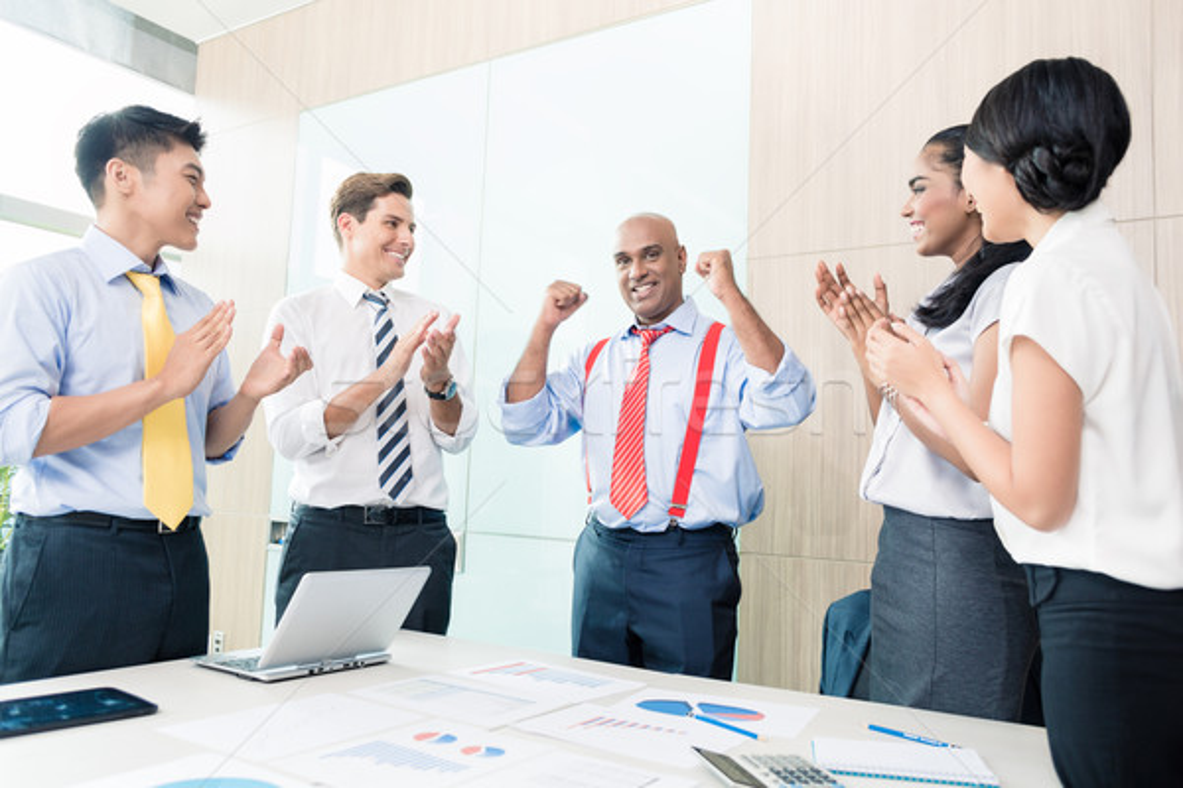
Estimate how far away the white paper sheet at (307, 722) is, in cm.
87.0
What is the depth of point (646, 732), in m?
0.89
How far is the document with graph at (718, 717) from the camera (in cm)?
98.2
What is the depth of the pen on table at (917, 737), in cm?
90.3
